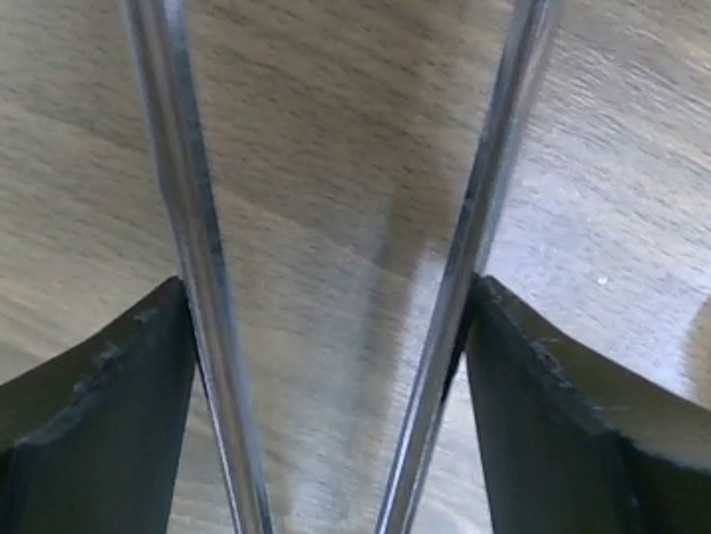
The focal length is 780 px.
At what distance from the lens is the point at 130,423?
0.103 metres

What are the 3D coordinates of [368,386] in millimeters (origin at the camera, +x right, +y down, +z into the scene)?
(3, 26, 172)

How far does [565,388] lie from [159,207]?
0.089 m

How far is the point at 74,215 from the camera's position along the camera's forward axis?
0.497 ft

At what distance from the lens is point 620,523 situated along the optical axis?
7.3 centimetres

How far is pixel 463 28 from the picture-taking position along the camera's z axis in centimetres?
13.4

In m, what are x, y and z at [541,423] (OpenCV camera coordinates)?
(0.023, 0.019, 0.099)

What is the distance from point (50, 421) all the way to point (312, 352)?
88 mm

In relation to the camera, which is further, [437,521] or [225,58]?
[437,521]

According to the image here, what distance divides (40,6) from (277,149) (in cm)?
4.9

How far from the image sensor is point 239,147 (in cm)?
14.5

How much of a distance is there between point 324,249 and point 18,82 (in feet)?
0.215

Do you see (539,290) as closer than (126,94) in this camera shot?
No

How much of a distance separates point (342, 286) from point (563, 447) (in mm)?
77

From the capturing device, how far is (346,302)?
0.531ft

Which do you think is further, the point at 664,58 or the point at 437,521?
the point at 437,521

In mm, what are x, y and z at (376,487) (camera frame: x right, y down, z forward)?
(5, 51, 187)

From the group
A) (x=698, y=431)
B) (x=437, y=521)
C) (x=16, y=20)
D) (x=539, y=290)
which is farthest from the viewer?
(x=437, y=521)

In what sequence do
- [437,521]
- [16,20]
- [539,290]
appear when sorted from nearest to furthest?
[16,20] → [539,290] → [437,521]

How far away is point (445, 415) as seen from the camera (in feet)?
0.577

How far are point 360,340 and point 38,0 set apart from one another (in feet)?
0.298

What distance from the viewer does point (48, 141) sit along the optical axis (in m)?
0.144

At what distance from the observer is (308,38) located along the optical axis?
0.135 m
